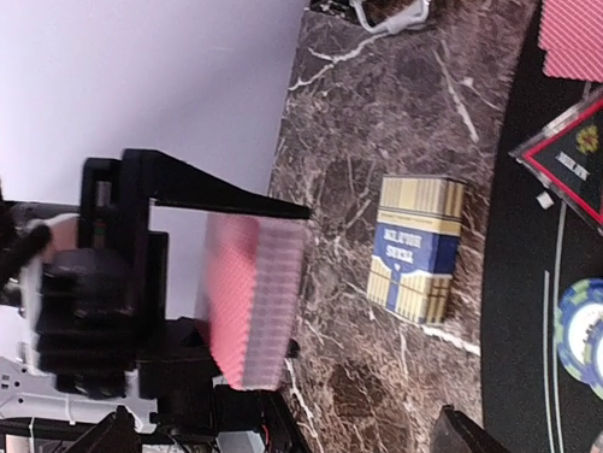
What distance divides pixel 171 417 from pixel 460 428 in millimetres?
408

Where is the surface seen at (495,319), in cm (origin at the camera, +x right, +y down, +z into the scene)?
(10.6, 5.1, 20.5)

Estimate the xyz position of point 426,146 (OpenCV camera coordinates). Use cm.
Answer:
(8.9, -5.6, 27.9)

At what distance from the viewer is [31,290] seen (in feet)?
0.295

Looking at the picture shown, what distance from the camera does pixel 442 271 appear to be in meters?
0.239

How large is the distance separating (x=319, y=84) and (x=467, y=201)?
0.274m

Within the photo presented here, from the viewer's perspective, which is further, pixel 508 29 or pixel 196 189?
pixel 508 29

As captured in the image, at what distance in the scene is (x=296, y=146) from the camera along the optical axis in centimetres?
50.2

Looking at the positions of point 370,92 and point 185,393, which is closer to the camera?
point 370,92

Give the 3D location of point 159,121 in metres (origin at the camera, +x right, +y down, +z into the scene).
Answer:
(-0.199, -0.149, 0.544)

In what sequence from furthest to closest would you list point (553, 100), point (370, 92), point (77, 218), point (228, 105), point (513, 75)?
1. point (228, 105)
2. point (370, 92)
3. point (513, 75)
4. point (553, 100)
5. point (77, 218)

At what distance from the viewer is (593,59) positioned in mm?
154

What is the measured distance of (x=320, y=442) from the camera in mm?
364

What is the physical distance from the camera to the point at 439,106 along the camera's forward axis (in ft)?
0.875

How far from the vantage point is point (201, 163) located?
58.2 cm

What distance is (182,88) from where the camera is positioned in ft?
1.782

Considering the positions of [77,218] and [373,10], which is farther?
[373,10]

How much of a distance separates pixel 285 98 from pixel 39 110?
35.1 centimetres

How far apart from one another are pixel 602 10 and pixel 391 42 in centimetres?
20.0

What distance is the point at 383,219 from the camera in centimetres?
28.7

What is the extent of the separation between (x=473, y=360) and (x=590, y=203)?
11.2 cm

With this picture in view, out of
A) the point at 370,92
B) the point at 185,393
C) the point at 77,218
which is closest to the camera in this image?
the point at 77,218

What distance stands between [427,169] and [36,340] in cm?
25.4
